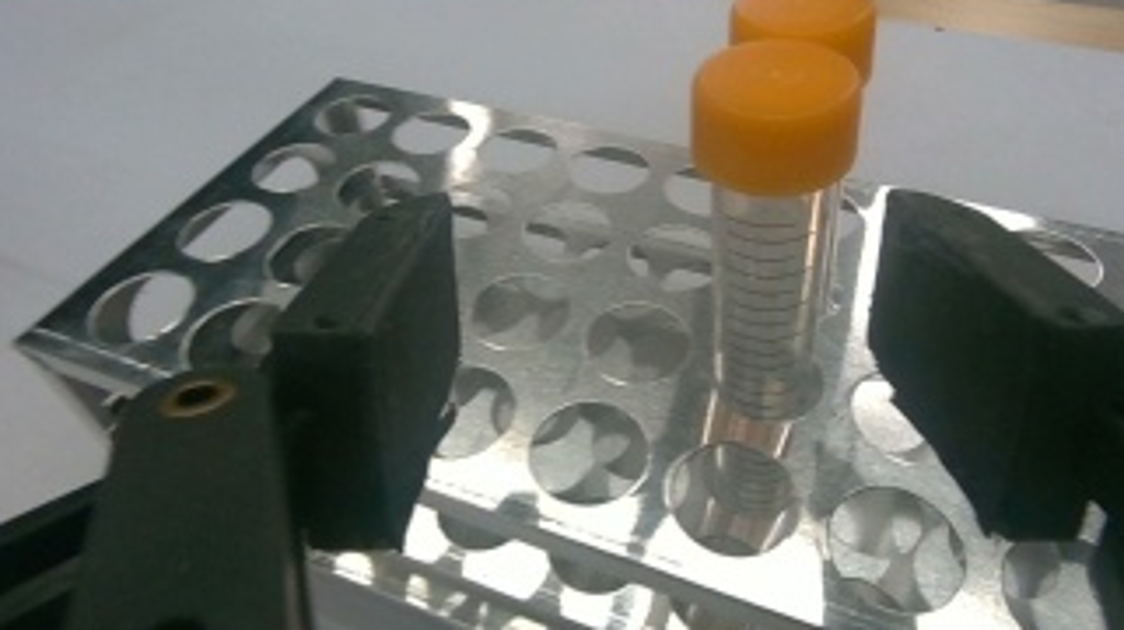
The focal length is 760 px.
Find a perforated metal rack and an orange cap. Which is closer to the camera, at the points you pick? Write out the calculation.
Perforated metal rack: pixel (733, 544), depth ≈ 10.7 cm
Orange cap: pixel (775, 120), depth ≈ 8.7 cm
Comparison: 8.7 < 10.7
Closer to the camera: orange cap
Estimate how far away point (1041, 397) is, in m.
0.075
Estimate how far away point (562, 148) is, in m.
0.179
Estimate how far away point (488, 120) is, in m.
0.189
